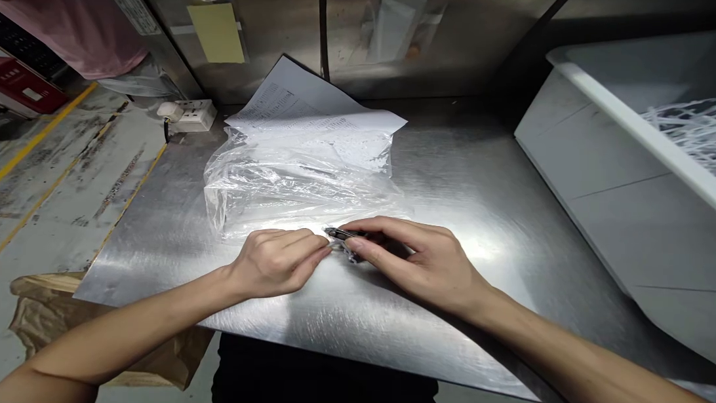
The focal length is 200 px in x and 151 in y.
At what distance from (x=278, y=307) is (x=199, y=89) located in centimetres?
53.4

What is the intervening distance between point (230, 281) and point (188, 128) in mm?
402

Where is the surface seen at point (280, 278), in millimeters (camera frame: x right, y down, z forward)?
(-77, 106, 202)

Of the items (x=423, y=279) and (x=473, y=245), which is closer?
(x=423, y=279)

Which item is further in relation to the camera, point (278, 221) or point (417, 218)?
point (417, 218)

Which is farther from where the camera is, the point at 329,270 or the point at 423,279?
the point at 329,270

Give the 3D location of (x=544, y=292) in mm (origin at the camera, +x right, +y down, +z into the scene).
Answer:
(189, 132, 324)

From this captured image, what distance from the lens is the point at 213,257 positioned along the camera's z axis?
0.833ft

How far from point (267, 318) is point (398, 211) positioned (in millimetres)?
246

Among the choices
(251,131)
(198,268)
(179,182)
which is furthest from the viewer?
(251,131)

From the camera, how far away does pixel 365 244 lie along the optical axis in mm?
224

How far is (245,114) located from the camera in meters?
0.384

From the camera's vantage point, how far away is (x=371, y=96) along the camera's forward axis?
428 millimetres

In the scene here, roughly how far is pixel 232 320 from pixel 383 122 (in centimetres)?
47.3

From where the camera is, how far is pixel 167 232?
25.0 cm

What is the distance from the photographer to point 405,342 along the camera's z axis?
263 millimetres

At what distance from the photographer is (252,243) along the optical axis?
213 mm

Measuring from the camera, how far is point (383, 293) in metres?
0.280

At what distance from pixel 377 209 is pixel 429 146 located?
0.599ft

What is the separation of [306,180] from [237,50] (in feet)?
1.000

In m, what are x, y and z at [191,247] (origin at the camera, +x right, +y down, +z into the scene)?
(-0.244, 0.098, 0.250)

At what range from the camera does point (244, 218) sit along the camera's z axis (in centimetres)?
28.5

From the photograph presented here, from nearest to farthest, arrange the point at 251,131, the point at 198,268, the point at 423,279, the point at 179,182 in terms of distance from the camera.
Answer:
the point at 423,279 → the point at 198,268 → the point at 179,182 → the point at 251,131
